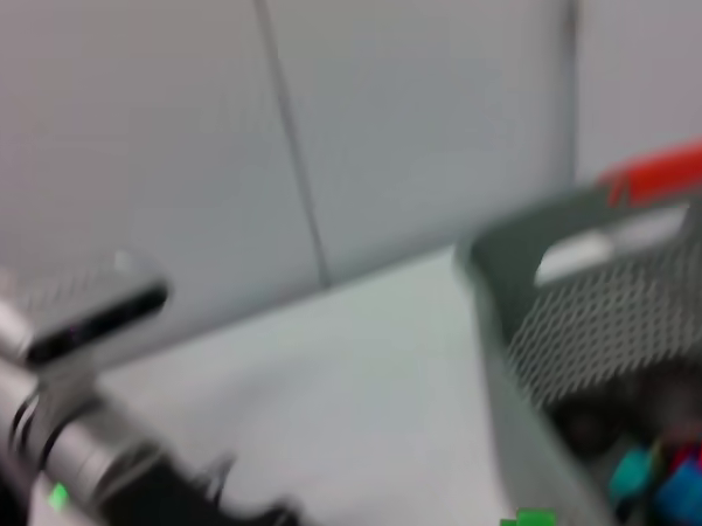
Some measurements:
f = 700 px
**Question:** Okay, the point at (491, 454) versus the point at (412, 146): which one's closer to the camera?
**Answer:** the point at (491, 454)

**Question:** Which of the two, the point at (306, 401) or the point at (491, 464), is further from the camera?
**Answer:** the point at (306, 401)

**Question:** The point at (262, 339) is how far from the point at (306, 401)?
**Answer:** 10.9 centimeters

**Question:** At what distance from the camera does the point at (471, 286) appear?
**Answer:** 40.8 centimeters

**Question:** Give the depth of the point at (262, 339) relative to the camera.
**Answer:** 71.4 centimeters

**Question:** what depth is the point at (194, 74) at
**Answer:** 66.8 centimeters

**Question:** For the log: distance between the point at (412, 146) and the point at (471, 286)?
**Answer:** 38.0 centimeters

